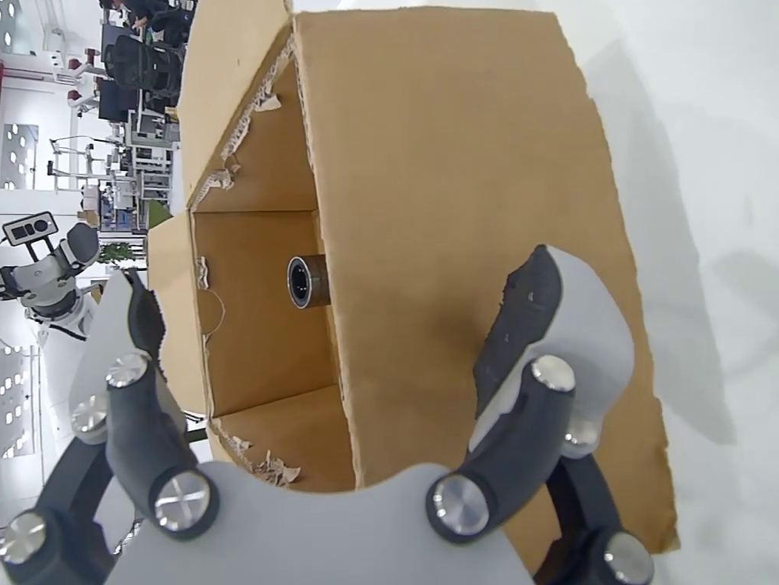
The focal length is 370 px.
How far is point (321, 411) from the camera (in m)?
0.35
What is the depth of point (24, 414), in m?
5.69
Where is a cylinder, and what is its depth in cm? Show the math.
Location: (302, 282)
Opposite edges: (304, 255), (310, 307)
Span in the image = sqrt((310 - 304)^2 + (307 - 255)^2) = 52 px
Real span ≈ 4.8 cm
Distance = focal length * real span / span in the image = 370 * 4.8 / 52 = 34.2 cm
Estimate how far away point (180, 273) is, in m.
0.41
